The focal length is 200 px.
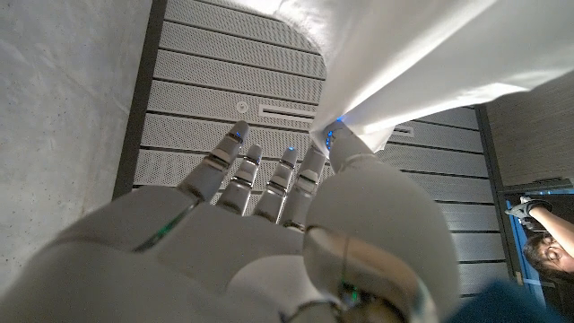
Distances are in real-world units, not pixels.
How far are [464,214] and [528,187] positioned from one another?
0.477m

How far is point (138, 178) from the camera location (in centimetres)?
103.8

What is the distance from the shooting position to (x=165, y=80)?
1176 millimetres

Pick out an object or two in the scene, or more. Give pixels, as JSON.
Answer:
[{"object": "tissue", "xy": [404, 62]}]

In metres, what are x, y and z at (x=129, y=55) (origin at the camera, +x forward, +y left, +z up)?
(1.063, 0.851, 0.556)

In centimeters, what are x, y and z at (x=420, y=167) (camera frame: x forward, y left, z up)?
(149.2, -96.5, 0.9)

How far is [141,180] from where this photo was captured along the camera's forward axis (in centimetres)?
103.9

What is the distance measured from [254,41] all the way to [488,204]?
2107 millimetres

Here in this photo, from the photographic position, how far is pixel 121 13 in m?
0.988

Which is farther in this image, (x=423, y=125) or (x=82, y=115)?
(x=423, y=125)

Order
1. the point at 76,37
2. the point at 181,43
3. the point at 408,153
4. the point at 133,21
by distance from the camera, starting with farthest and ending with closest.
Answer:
the point at 408,153, the point at 181,43, the point at 133,21, the point at 76,37

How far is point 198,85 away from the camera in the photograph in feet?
3.994

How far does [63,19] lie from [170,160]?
0.605 m

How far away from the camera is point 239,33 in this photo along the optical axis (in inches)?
54.15

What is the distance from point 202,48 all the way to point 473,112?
7.309 feet

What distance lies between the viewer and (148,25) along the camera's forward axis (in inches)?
48.26

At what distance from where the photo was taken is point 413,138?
60.33 inches

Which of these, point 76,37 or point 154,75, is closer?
point 76,37
